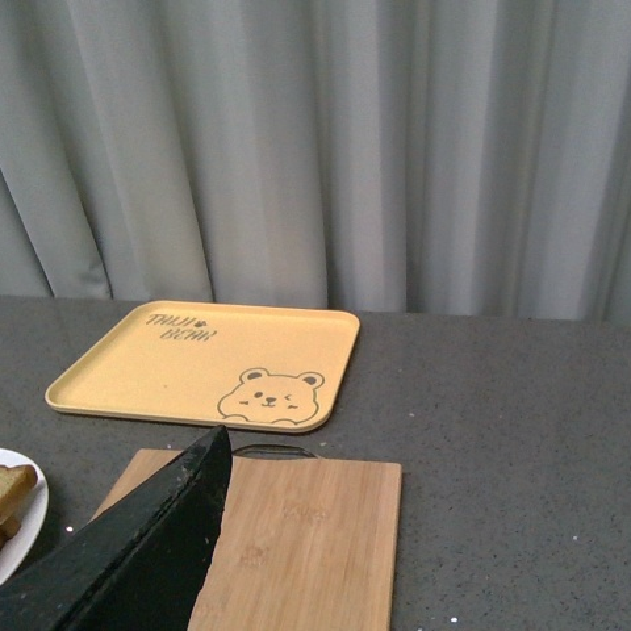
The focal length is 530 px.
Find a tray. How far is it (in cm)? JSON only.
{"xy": [238, 367], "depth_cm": 60.9}
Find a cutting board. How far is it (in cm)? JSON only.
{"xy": [305, 546], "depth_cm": 38.2}
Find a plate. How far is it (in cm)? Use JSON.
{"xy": [30, 513], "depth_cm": 40.5}
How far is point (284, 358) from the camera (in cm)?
62.4
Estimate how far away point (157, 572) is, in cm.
7.4
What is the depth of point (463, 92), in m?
0.596
